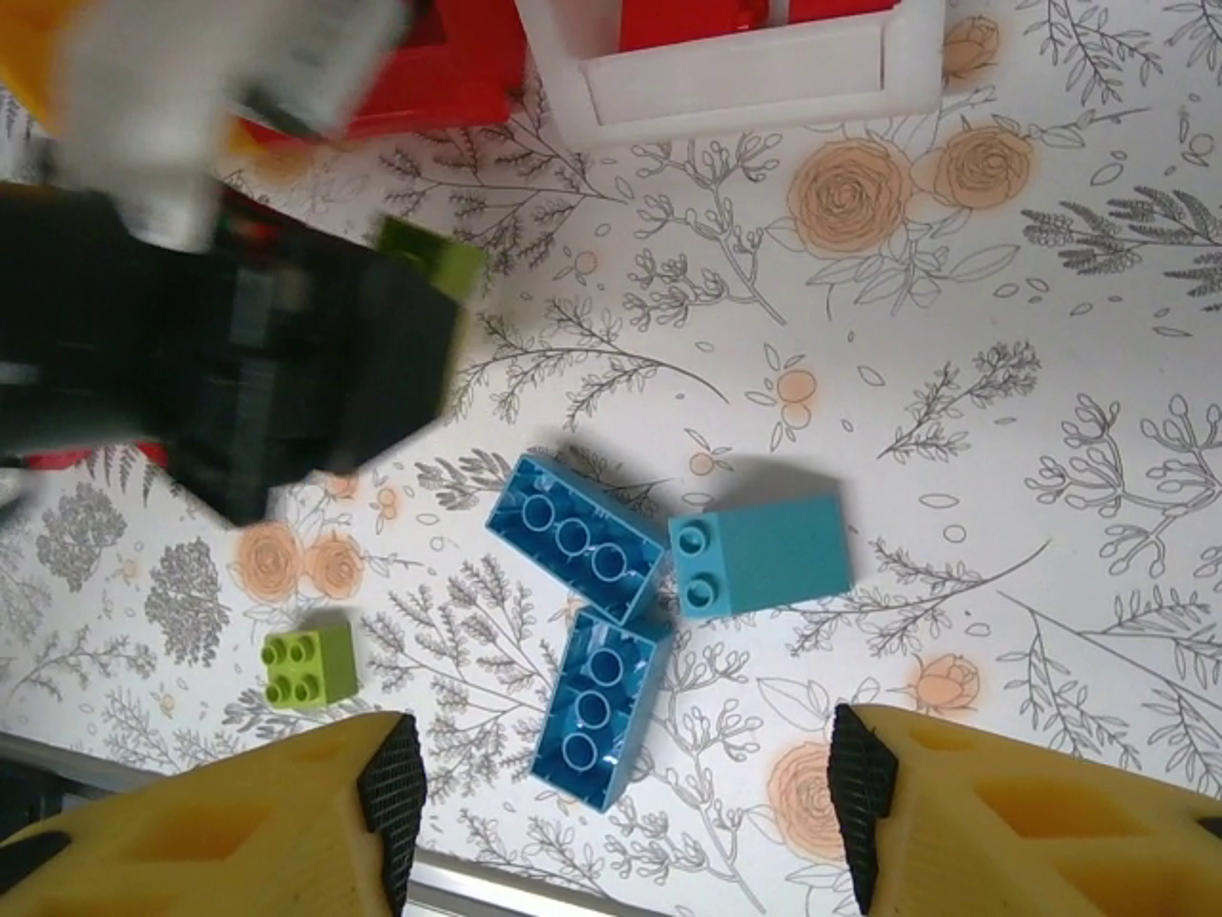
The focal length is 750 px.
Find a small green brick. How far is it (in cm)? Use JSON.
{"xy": [312, 663], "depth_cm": 31.0}
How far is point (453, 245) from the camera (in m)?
0.232
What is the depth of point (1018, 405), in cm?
22.8
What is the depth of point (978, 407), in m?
0.232
